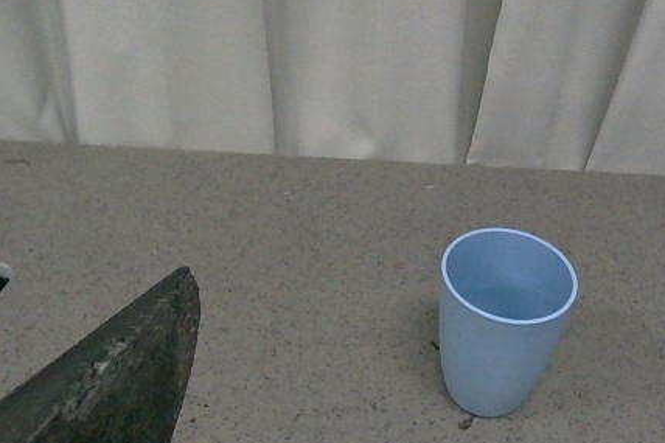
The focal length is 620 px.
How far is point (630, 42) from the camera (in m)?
0.57
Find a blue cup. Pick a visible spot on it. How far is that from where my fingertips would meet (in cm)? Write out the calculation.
Where the fingertips would meet: pixel (458, 289), depth ~ 10.2 cm
Blue cup: pixel (511, 285), depth ~ 40.9 cm
Forward = object depth - fingertip depth = 40.9 - 10.2 = 30.7 cm
Right of the fingertips ~ 6.6 cm
Down from the fingertips ~ 5.3 cm
Distance = sqrt(forward**2 + right**2 + down**2) = sqrt(30.7**2 + 6.6**2 + 5.3**2) = 31.8 cm
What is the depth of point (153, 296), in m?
0.09
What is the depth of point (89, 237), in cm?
51.5
